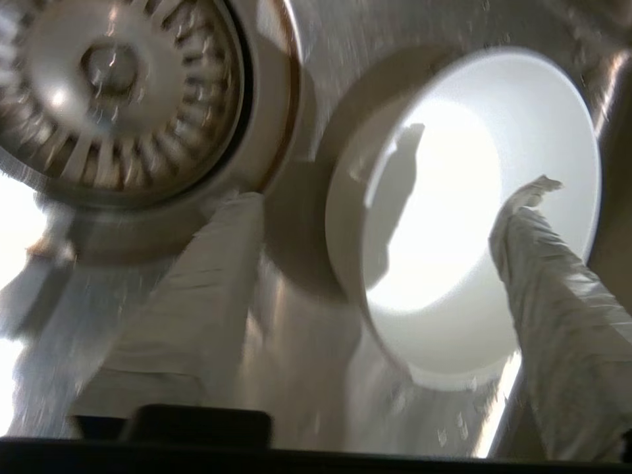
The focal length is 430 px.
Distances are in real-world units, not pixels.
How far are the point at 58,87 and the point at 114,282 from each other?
6.2 cm

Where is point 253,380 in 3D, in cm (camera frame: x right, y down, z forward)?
(-2.6, 6.0, 17.9)

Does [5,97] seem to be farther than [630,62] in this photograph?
No

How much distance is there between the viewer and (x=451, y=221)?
207 millimetres

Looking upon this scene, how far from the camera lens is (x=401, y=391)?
0.704 feet

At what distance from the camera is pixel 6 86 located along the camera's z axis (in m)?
0.126

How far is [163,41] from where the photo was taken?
14.1 centimetres

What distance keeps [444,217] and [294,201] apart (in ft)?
0.257

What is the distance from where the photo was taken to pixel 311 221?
0.582 ft

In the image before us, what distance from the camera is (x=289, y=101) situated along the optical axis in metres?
0.164

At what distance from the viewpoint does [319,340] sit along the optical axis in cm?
18.9

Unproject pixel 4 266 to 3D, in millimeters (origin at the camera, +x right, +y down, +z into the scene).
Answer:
(-92, 9, 131)

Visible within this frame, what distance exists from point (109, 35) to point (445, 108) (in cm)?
13.5

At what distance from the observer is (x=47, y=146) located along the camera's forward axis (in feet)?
0.435

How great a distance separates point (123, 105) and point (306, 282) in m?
0.094

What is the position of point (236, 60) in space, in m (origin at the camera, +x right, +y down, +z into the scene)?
(-0.028, -0.063, 0.152)

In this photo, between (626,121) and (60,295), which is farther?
(626,121)

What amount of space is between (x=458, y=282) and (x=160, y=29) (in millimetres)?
171

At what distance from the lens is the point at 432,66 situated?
192mm

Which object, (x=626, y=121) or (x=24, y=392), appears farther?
(x=626, y=121)
